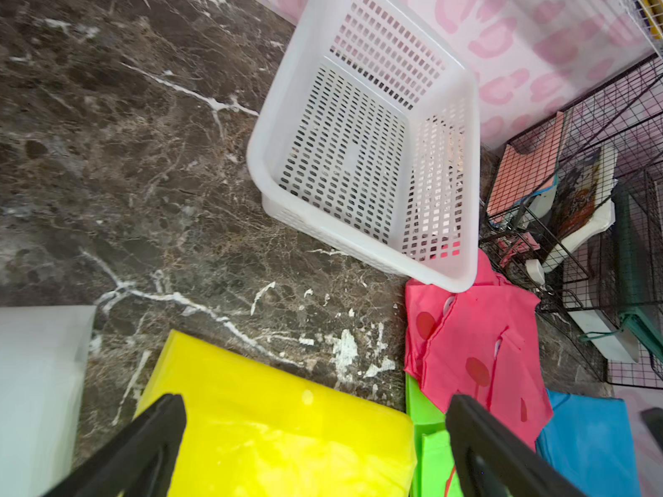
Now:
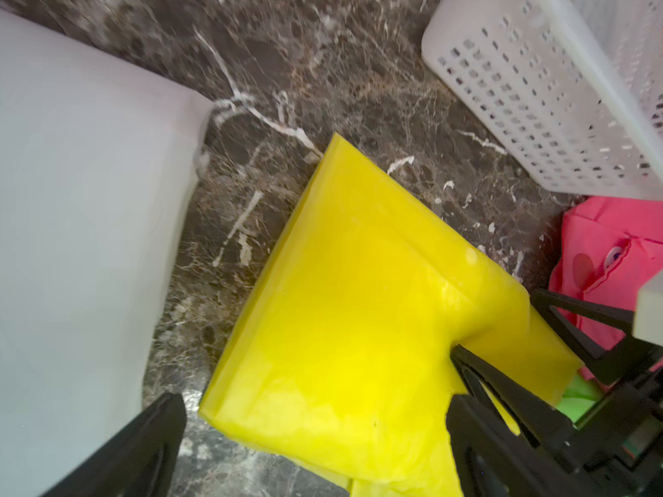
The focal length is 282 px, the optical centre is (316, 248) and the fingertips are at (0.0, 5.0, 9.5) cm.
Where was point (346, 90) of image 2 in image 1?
[210, 252]
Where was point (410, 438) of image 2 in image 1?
out of view
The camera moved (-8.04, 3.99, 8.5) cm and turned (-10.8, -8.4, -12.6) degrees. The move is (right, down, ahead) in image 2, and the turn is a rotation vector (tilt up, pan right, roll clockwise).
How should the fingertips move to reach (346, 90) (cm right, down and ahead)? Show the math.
Same point in image 1: (210, 252)
Lens distortion: small, but non-square pixels can throw off triangulation
Depth ≈ 21.0 cm
Right of the camera ≈ 2.2 cm
Down from the camera ≈ -11.1 cm
From the fingertips = (right, down, depth) − fingertips = (2.2, -11.1, 21.0) − (0.0, 5.0, 9.5) = (2.2, -16.1, 11.5) cm
Would closing now pinch that exact spot? no
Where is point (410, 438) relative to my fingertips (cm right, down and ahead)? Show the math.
Same point in image 1: out of view, so can't triangulate
Depth ≈ 19.5 cm
Right of the camera ≈ 6.5 cm
Down from the camera ≈ 12.3 cm
From the fingertips = (right, down, depth) − fingertips = (6.5, 12.3, 19.5) − (0.0, 5.0, 9.5) = (6.5, 7.3, 10.0) cm
Would closing now pinch that exact spot? no
